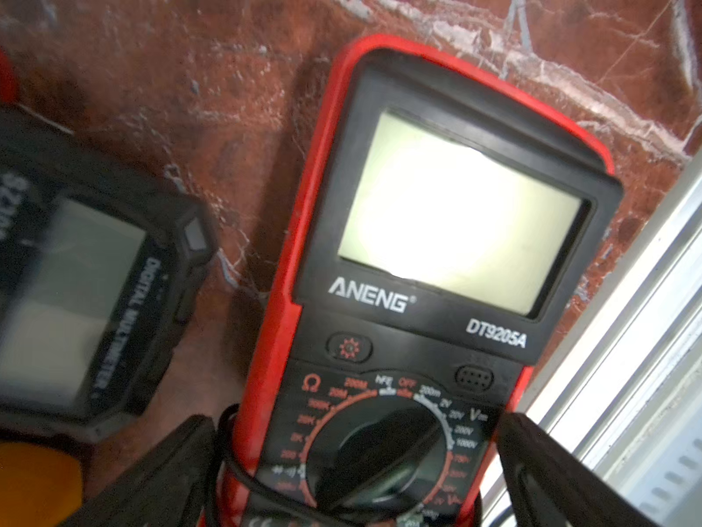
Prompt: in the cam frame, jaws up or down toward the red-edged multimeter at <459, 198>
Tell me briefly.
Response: Nudge it up.

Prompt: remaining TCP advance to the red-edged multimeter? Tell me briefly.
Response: Roughly 1.0 cm.

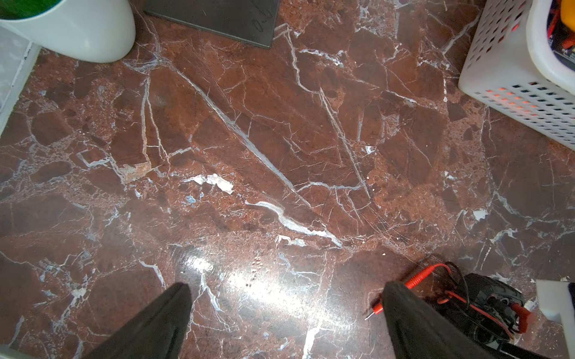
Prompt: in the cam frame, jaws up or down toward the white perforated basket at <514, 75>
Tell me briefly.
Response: Nudge it up.

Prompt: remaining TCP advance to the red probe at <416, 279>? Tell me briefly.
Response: Roughly 10.5 cm.

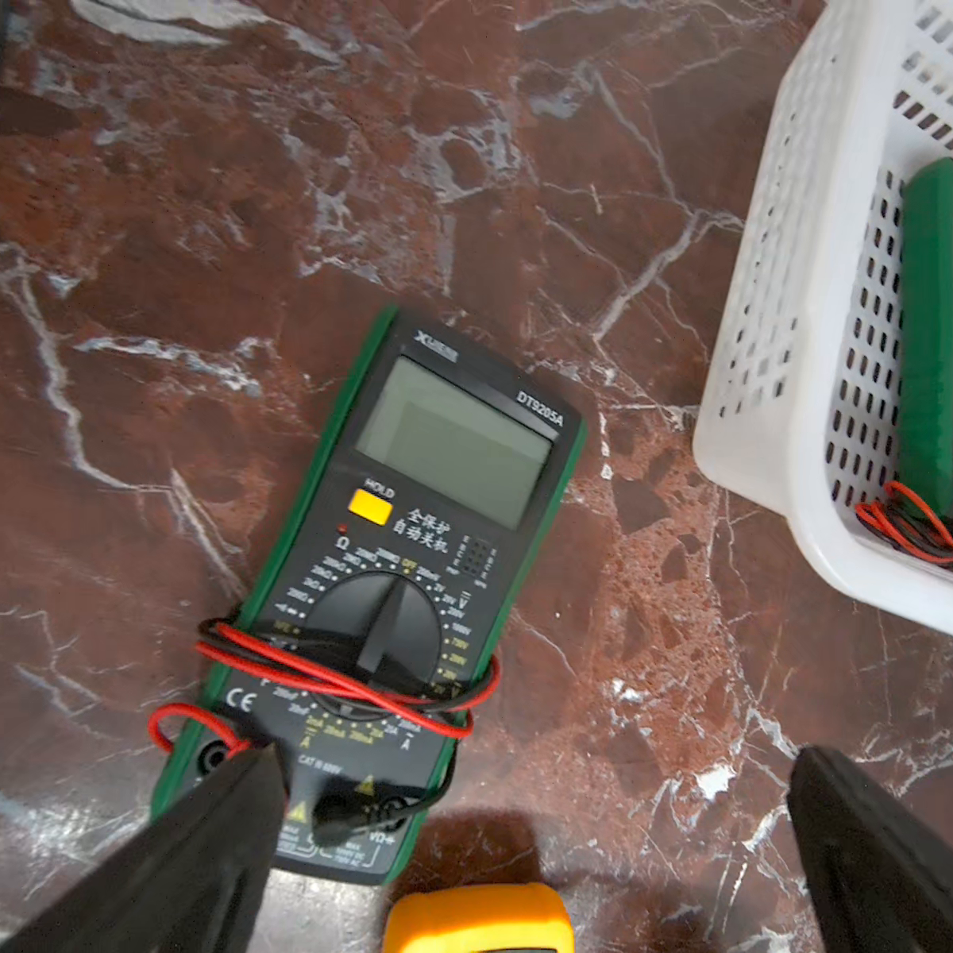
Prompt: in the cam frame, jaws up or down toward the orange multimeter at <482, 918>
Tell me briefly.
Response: Nudge it down.

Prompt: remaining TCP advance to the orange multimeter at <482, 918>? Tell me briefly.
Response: Roughly 4.1 cm.

